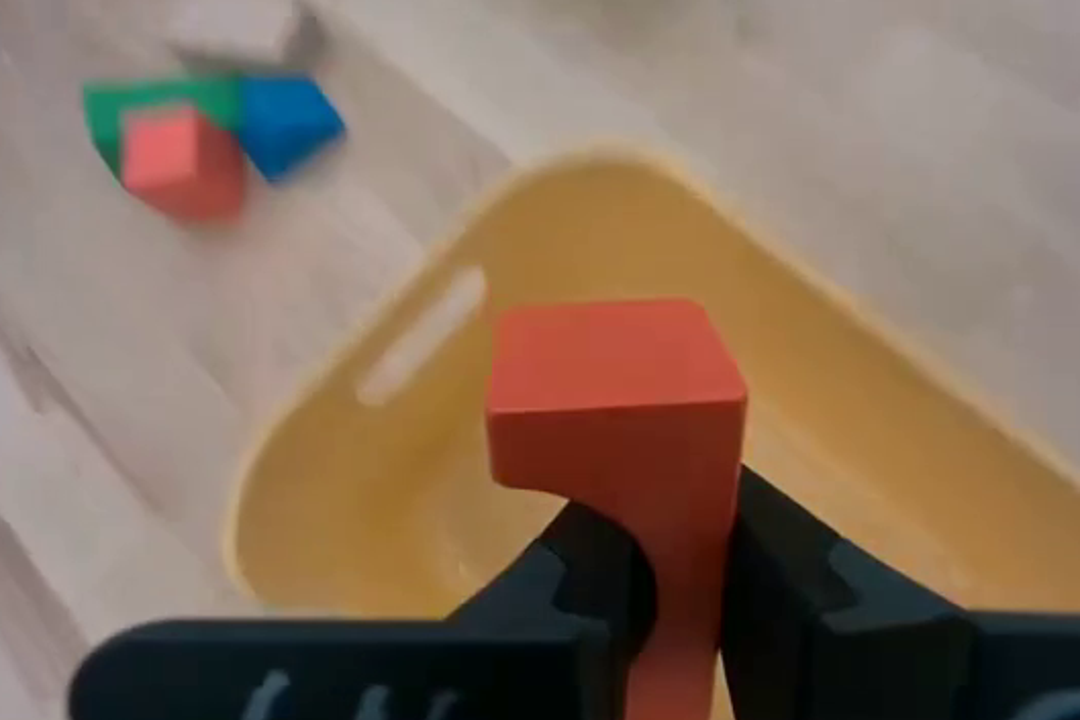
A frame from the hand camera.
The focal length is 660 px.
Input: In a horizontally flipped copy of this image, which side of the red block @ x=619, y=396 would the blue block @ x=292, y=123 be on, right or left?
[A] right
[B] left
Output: A
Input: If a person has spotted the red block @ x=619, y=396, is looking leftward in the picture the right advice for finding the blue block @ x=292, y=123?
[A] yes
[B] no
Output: A
